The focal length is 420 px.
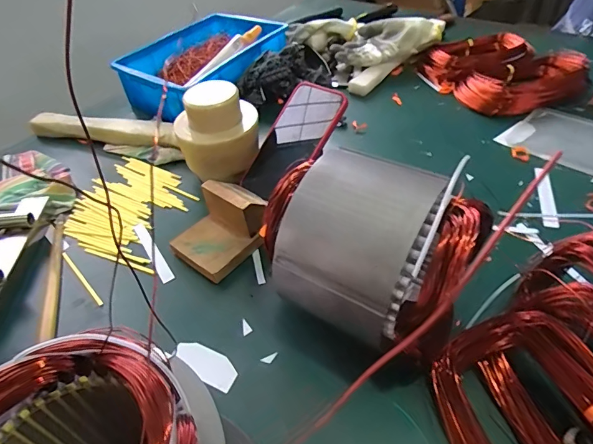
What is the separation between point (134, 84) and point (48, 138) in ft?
0.542

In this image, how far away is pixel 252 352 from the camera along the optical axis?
408mm

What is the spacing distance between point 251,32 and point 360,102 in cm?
22.6

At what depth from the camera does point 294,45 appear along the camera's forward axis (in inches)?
28.31

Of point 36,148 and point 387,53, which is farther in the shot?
point 387,53

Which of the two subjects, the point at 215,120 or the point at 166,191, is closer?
the point at 215,120

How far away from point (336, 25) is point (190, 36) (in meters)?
0.293

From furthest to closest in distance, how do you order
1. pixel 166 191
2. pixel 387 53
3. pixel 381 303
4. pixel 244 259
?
pixel 387 53 > pixel 166 191 > pixel 244 259 > pixel 381 303

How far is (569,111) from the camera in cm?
67.1

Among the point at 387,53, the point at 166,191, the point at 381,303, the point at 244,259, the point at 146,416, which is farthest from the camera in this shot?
the point at 387,53

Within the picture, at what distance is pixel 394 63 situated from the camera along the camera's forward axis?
0.774 m

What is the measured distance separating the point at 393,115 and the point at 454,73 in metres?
0.150

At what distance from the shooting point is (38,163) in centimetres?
60.9

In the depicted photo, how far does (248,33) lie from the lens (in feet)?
2.351

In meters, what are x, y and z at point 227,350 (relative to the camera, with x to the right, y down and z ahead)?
(-0.069, 0.124, 0.409)

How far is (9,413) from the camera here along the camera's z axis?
0.736ft

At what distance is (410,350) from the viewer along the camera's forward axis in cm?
35.0

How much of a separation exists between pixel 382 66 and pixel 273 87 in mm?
197

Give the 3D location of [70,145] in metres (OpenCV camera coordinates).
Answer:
(-0.371, -0.125, 0.658)

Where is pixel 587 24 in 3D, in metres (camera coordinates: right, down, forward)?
(0.561, -0.386, 0.849)

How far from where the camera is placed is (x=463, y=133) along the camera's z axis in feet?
2.085

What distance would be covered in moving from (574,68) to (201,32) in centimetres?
64.0
